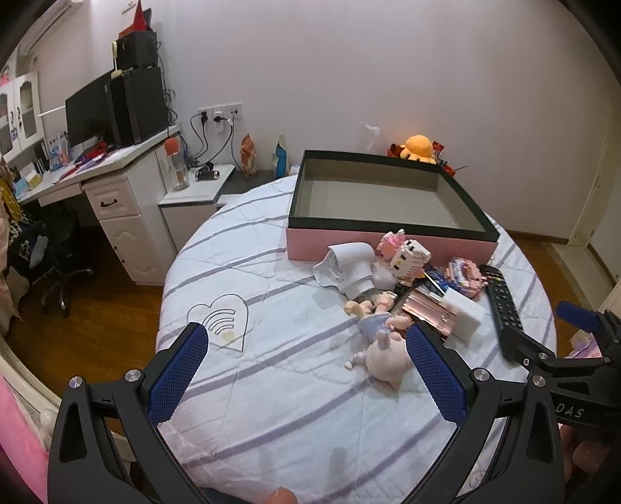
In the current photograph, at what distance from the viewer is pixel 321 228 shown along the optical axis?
257mm

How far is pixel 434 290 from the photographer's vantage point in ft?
0.805

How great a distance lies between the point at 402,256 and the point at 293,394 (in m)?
0.164

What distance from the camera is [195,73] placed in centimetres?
86.7

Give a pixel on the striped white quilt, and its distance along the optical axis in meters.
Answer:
(291, 388), 0.172 meters

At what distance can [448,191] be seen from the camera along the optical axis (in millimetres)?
378

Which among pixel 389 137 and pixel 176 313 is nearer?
pixel 176 313

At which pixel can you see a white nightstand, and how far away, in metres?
[198,194], 0.988 metres

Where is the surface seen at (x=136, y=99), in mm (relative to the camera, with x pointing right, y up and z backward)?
(-732, 675, -674)

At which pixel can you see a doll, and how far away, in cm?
[384, 349], 16.6 cm

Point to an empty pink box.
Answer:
(328,240)

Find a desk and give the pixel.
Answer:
(97, 171)

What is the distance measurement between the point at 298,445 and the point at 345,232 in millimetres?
211

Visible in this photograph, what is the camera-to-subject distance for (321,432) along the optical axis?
144 millimetres

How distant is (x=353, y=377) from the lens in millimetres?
179

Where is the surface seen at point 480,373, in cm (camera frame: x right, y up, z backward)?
(6.4, -4.3, -6.2)

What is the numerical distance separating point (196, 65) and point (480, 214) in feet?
4.384

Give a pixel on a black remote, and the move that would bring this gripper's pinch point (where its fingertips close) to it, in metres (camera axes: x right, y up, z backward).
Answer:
[503, 302], offset (0.243, -0.024, -0.082)

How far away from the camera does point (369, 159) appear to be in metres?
0.422

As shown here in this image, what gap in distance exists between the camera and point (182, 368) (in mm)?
79

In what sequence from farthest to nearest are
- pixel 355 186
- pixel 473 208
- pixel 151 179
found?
1. pixel 151 179
2. pixel 355 186
3. pixel 473 208

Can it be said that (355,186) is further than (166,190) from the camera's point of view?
No

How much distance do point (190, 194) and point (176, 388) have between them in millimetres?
1097
